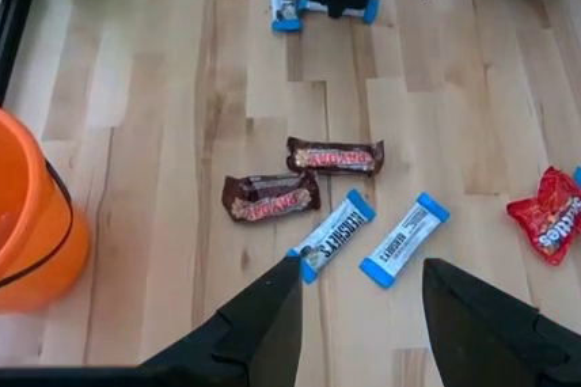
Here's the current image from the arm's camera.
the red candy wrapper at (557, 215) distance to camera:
16 inches
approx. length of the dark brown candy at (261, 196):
4 inches
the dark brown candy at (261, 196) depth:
16 inches
